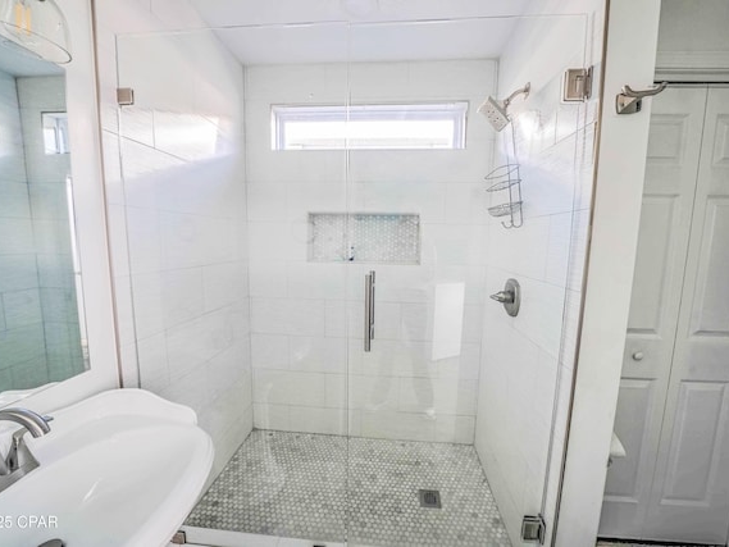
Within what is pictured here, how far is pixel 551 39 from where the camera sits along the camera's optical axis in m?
1.11

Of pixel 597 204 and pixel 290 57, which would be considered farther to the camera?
pixel 290 57

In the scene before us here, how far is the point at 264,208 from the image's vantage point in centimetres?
190

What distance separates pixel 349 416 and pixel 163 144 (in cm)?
182

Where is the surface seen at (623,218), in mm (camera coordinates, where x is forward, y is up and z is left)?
(885, 171, -804)

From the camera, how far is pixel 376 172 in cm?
180

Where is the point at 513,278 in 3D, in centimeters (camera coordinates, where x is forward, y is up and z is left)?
(145, -3, -75)

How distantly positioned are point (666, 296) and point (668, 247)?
20cm

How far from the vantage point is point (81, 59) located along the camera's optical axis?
0.99 meters

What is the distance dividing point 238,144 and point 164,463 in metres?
1.60

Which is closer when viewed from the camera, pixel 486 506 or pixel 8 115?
pixel 8 115

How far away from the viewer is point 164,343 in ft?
4.29

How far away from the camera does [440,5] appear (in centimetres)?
131

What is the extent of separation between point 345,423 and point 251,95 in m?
2.15

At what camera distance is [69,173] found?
0.97 metres

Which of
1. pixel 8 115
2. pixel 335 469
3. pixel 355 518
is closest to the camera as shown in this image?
pixel 8 115

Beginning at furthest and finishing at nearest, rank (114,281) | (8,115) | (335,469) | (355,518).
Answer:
(335,469)
(355,518)
(114,281)
(8,115)

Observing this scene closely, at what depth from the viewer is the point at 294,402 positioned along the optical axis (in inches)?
79.5

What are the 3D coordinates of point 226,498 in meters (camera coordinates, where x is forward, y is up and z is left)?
(1.54, -1.15, 0.70)

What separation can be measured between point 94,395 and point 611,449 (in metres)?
1.78

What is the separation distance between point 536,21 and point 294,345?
6.86ft

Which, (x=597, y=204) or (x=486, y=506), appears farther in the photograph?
(x=486, y=506)

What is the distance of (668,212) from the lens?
112cm
